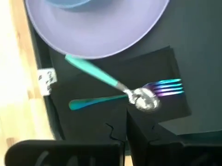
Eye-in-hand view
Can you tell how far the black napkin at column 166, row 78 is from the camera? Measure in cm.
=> 24.4 cm
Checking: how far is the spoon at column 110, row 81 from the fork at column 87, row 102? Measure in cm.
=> 5.9 cm
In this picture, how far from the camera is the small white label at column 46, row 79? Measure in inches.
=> 11.2 in
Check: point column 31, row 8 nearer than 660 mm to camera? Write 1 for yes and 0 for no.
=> 1
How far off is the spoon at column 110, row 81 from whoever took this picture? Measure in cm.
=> 26.3 cm
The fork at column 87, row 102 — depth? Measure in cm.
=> 27.9 cm
